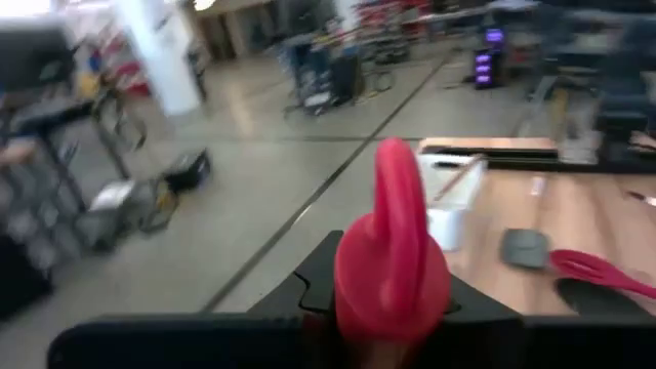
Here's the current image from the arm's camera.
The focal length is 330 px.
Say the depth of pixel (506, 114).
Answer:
Roughly 3.228 meters from the viewpoint.
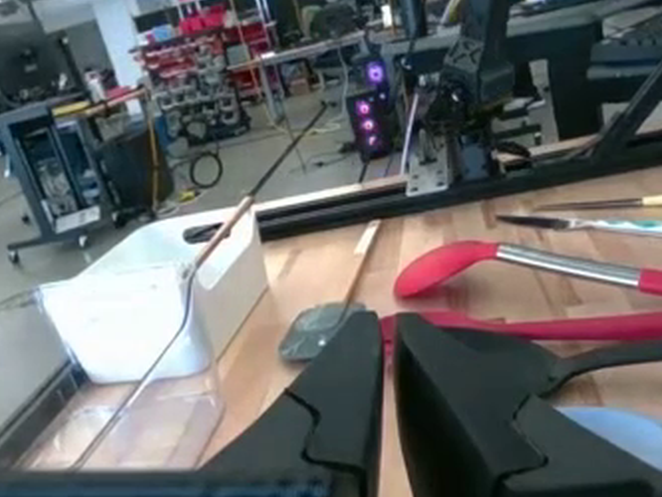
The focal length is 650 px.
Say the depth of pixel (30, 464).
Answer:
Roughly 0.374 meters from the viewpoint.
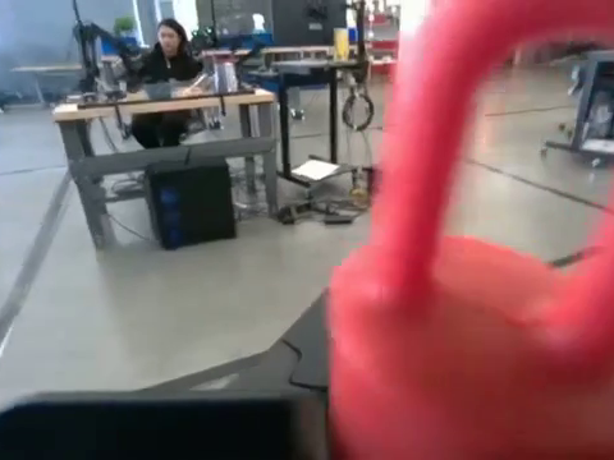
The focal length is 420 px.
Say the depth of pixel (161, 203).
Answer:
Roughly 2.439 meters from the viewpoint.
